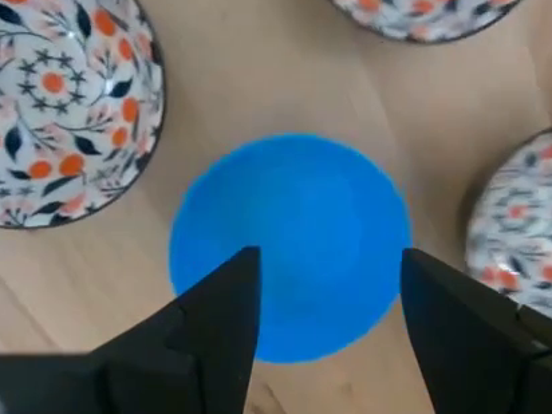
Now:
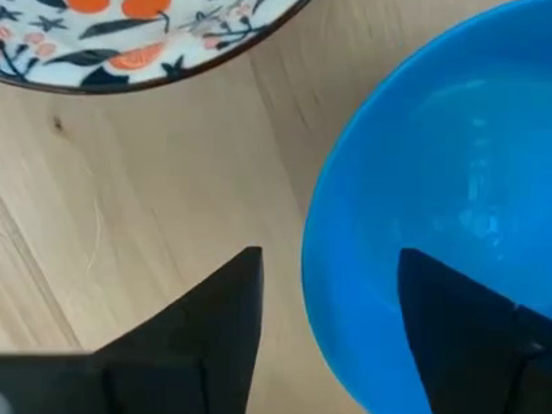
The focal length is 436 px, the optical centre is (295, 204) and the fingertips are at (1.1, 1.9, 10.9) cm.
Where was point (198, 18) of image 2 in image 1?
[99, 174]
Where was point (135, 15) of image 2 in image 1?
[67, 173]
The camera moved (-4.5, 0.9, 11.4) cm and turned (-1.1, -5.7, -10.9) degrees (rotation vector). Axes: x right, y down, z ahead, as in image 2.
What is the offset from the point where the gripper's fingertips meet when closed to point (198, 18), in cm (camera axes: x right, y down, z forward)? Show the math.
In image 1: (99, 174)
Lens distortion: small
Corrected for the turn = (99, 174) rotated by (1.1, 5.7, 10.9) degrees = (158, 136)
Shift in y = 136 - 18 = 118 px
Pixels from centre = 136 - 204 = -68 px
Depth = (focal length · move down - pixels from centre · move ahead) / shift = (436 · 0.9 - (-68) · 11.4) / 118 = (392.4 - (-775.2)) / 118 = 1167.6 / 118 = 9.9 cm
Right of the camera = (x - centre x) · depth / focal length = (198 - 295) · 9.9 / 436 = -2.2 cm
Down from the camera = (y - centre y) · depth / focal length = (18 - 204) · 9.9 / 436 = -4.2 cm
From the fingertips = (right, down, depth) - fingertips = (-2.2, -4.2, 9.9) - (1.1, 1.9, 10.9) = (-3.3, -6.1, -1.0) cm
Would the fingertips close on that exact spot? no
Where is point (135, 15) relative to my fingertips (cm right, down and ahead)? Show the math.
In image 1: (67, 173)
Lens distortion: small
Corrected for the turn = (67, 173) rotated by (1.1, 5.7, 10.9) degrees = (129, 129)
Shift in y = 129 - 15 = 114 px
Pixels from centre = 129 - 204 = -75 px
Depth = (focal length · move down - pixels from centre · move ahead) / shift = (436 · 0.9 - (-75) · 11.4) / 114 = (392.4 - (-855)) / 114 = 1247.4 / 114 = 10.9 cm
Right of the camera = (x - centre x) · depth / focal length = (135 - 295) · 10.9 / 436 = -4.0 cm
Down from the camera = (y - centre y) · depth / focal length = (15 - 204) · 10.9 / 436 = -4.7 cm
From the fingertips = (right, down, depth) - fingertips = (-4.0, -4.7, 10.9) - (1.1, 1.9, 10.9) = (-5.1, -6.6, 0.0) cm
Would the fingertips close on that exact spot? no
